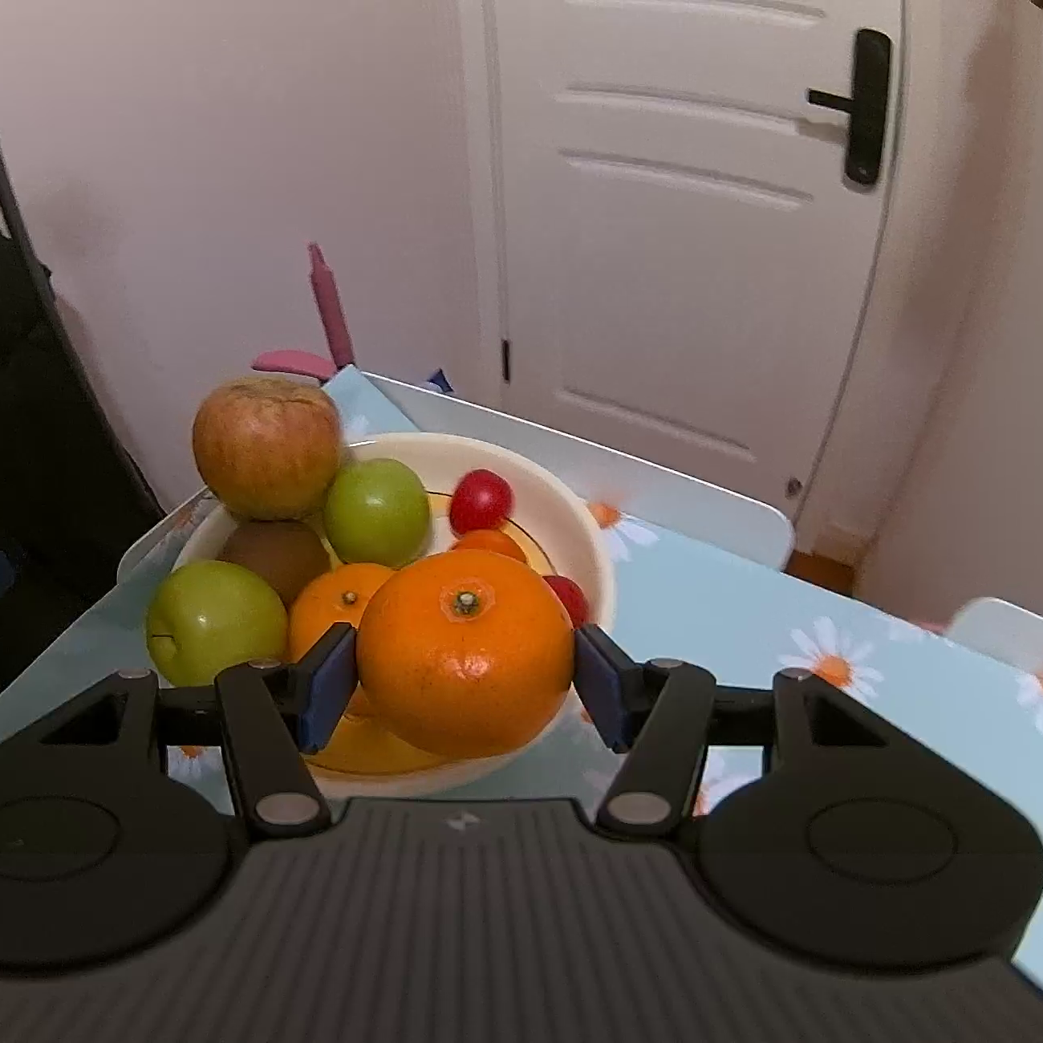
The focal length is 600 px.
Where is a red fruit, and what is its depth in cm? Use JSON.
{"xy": [481, 497], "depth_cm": 29.3}
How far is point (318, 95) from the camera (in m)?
0.75
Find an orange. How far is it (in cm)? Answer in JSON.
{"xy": [463, 653], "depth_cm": 11.8}
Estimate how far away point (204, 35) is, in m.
0.55
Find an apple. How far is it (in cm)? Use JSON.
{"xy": [213, 617], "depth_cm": 19.5}
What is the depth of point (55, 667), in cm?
23.7
